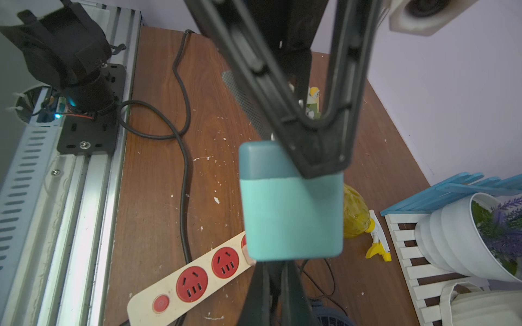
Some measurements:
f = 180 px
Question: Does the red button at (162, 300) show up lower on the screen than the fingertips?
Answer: yes

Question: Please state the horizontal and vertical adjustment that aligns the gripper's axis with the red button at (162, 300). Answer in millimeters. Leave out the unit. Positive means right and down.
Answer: -131, 147

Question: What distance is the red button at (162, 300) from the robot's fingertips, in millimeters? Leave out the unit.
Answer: 207

